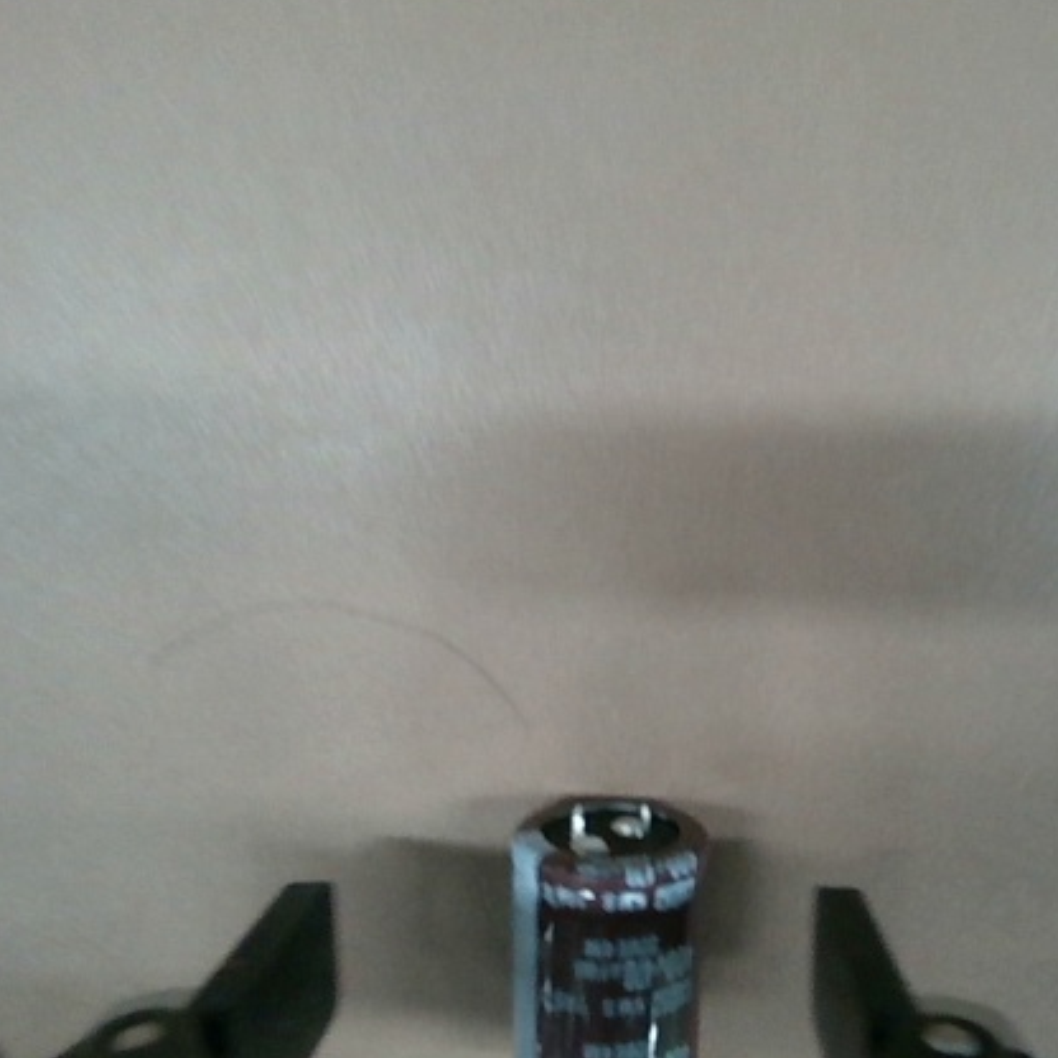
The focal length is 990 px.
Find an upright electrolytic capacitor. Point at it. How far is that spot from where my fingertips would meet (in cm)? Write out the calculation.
Where the fingertips would meet: pixel (571, 955), depth ≈ 16.4 cm
Upright electrolytic capacitor: pixel (606, 975), depth ≈ 14.1 cm
Forward = object depth − fingertip depth = 14.1 − 16.4 = -2.3 cm
Right of the fingertips ≈ 0.6 cm
Down from the fingertips ≈ -0.6 cm
Straight-line distance = √(forward² + right² + down²) = √((-2.3)² + 0.6² + (-0.6)²) = 2.5 cm
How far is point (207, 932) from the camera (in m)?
0.17
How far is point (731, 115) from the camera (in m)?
0.15
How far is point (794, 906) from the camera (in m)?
0.17
